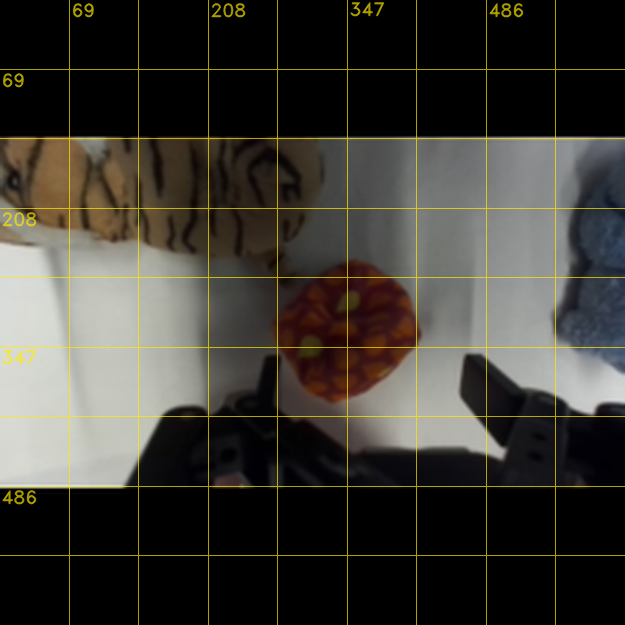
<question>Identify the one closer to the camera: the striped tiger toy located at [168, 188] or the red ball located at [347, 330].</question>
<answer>the striped tiger toy</answer>
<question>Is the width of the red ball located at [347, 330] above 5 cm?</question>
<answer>yes</answer>
